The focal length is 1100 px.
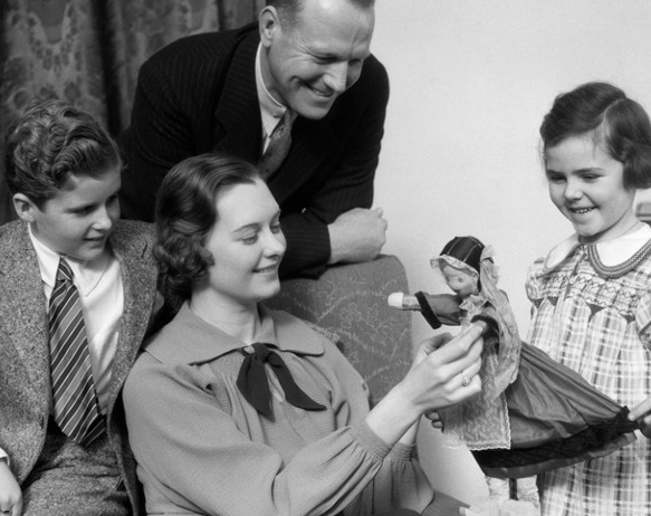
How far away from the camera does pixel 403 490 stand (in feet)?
7.76

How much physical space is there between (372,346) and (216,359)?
58cm

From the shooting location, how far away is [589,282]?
2.35 meters

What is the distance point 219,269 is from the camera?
231 centimetres

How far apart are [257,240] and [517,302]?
1.73 meters

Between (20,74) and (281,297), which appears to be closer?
(281,297)

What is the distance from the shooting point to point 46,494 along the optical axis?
2.19 metres

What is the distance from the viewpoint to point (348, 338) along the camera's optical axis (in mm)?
2743

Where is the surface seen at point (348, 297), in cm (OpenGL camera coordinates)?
(6, -10, -276)

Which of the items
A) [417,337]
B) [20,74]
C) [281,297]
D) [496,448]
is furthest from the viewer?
[417,337]

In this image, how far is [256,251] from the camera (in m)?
2.29

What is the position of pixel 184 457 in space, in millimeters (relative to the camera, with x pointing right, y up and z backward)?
(-271, -385, -2114)

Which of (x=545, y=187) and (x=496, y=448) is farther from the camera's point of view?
(x=545, y=187)

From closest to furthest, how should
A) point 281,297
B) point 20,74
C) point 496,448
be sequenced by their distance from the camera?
point 496,448 < point 281,297 < point 20,74

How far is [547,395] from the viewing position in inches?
82.5

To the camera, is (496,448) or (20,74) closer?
(496,448)

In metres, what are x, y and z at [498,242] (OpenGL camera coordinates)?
(0.59, 0.05, -3.78)

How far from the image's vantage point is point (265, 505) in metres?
2.04

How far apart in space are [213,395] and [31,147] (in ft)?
2.06

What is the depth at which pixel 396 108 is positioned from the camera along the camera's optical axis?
3778 mm

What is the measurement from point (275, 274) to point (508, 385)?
54 centimetres

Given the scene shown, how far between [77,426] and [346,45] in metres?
1.00

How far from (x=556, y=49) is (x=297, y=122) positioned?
4.20 ft
